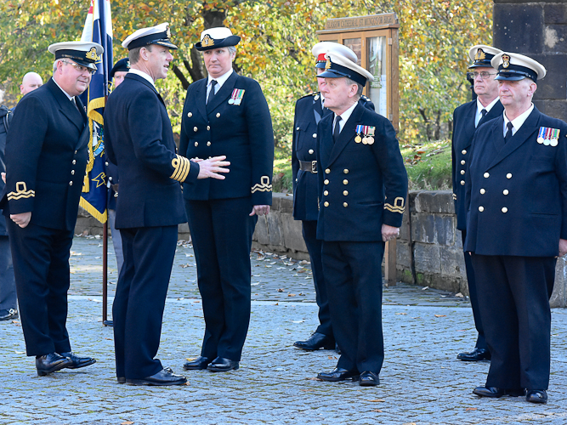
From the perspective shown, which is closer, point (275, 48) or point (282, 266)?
point (282, 266)

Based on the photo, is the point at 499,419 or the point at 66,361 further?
the point at 66,361

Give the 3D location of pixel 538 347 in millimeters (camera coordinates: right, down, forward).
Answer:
(1393, 736, 8369)

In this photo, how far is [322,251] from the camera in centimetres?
943

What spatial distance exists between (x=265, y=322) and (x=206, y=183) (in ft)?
11.0

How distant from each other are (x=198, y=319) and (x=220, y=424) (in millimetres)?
5840

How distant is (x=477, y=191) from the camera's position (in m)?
8.71

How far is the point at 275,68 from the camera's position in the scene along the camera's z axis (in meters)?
31.0

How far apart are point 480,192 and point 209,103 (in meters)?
2.14

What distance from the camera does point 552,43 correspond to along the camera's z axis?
1373 cm

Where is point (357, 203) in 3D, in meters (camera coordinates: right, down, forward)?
(0.44, -0.05, 9.04)

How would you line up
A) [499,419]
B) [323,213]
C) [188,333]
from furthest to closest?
[188,333] > [323,213] > [499,419]

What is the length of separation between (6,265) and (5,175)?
3.84 meters

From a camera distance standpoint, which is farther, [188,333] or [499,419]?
[188,333]

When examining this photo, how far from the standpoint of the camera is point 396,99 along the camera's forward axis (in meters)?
16.5

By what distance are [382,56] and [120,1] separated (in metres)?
10.00

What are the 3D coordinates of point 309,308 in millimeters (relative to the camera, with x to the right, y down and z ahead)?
(236, 885, 14183)

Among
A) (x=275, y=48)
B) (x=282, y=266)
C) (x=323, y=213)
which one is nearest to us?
(x=323, y=213)

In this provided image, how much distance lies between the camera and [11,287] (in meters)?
13.3

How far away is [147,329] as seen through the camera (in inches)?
353

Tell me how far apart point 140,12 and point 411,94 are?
7.73m

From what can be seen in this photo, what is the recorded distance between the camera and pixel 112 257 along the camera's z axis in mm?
22615

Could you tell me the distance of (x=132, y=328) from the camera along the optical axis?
8.94m
